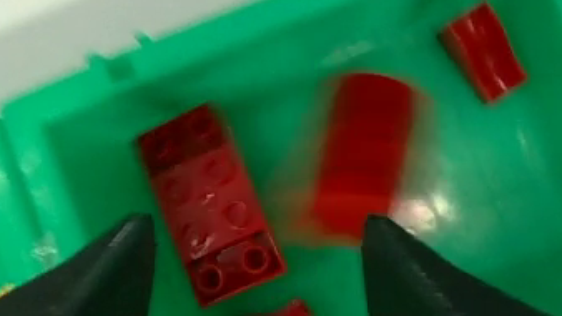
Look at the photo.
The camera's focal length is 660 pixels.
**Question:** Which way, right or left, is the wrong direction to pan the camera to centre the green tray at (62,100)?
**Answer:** right

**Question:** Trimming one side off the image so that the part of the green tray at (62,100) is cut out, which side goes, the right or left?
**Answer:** left

